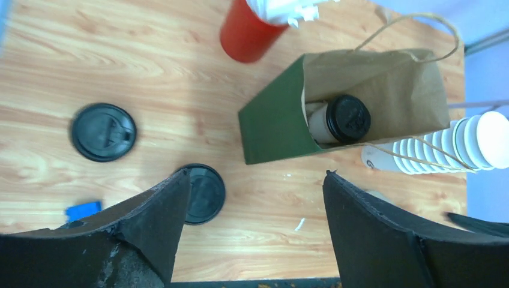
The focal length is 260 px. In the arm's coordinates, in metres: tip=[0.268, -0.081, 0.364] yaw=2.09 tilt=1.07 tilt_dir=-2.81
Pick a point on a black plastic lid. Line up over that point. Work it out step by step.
Black plastic lid: at (103, 128)
Spot straight below the gripper: (199, 180)
Gap right in the image ~ -0.144 m
Gap up in the image ~ 0.080 m
Image right, in the arm's axes = (cos(yaw), sin(yaw)) = (cos(2.09), sin(2.09)) = (-0.496, 0.868)
Image up, in the arm's axes = (-sin(yaw), cos(yaw)) = (-0.868, -0.496)
Move = gap right * image right + gap up * image up = -0.144 * (-0.496, 0.868) + 0.080 * (-0.868, -0.496) = (0.002, -0.165) m
New position = tip + move = (0.268, -0.081) + (0.002, -0.165) = (0.270, -0.246) m
Distance to move = sqrt(0.002**2 + (-0.165)**2) = 0.165 m
Lined up before the move (within 0.02 m)? 0.165 >= 0.02, so no
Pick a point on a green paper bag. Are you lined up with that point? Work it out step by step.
Green paper bag: at (391, 78)
Spot straight below the gripper: (199, 180)
Gap right in the image ~ 0.282 m
Gap up in the image ~ 0.168 m
Image right, in the arm's axes = (cos(yaw), sin(yaw)) = (cos(2.09), sin(2.09)) = (-0.496, 0.868)
Image up, in the arm's axes = (-sin(yaw), cos(yaw)) = (-0.868, -0.496)
Move = gap right * image right + gap up * image up = 0.282 * (-0.496, 0.868) + 0.168 * (-0.868, -0.496) = (-0.286, 0.161) m
New position = tip + move = (0.268, -0.081) + (-0.286, 0.161) = (-0.018, 0.080) m
Distance to move = sqrt((-0.286)**2 + 0.161**2) = 0.328 m
Lined up (within 0.02 m)? 0.328 >= 0.02, so no
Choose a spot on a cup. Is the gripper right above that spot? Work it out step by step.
Cup: at (248, 35)
Spot straight below the gripper: (199, 180)
Gap right in the image ~ 0.071 m
Gap up in the image ~ 0.251 m
Image right, in the arm's axes = (cos(yaw), sin(yaw)) = (cos(2.09), sin(2.09)) = (-0.496, 0.868)
Image up, in the arm's axes = (-sin(yaw), cos(yaw)) = (-0.868, -0.496)
Move = gap right * image right + gap up * image up = 0.071 * (-0.496, 0.868) + 0.251 * (-0.868, -0.496) = (-0.253, -0.063) m
New position = tip + move = (0.268, -0.081) + (-0.253, -0.063) = (0.015, -0.144) m
Distance to move = sqrt((-0.253)**2 + (-0.063)**2) = 0.261 m
Lined up (within 0.02 m)? 0.261 >= 0.02, so no
